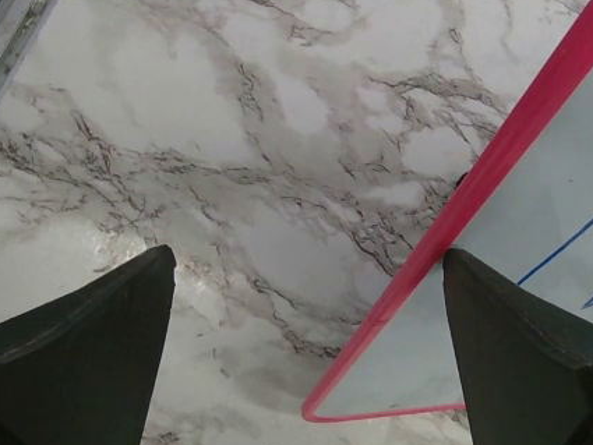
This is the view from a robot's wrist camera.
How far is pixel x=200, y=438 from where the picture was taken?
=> I'd estimate 0.315 meters.
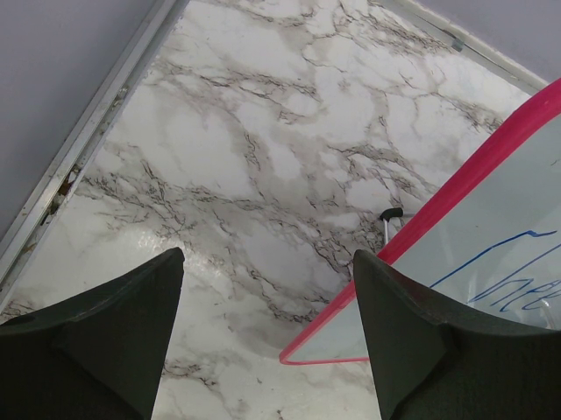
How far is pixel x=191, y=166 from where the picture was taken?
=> I'd estimate 0.332 meters.
